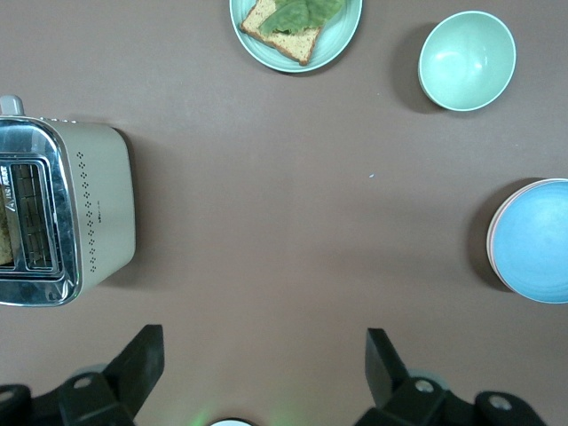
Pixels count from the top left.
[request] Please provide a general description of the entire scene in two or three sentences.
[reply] A toaster with a pale body and shiny metal top stands at the left of a greyish-brown surface, and a mint-green plate holding bread and a green leaf is at the top. A mint-green bowl is at the upper right, with a round light-blue dish below it at the right edge. Two black gripper parts extend into view along the bottom.
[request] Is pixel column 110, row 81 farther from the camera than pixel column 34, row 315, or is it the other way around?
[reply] pixel column 34, row 315
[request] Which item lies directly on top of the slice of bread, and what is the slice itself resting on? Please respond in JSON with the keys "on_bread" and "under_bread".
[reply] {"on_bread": "green leaf", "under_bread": "mint-green plate"}
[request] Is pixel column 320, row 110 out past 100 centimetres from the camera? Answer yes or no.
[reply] no
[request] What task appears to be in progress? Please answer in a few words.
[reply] Preparing a sandwich
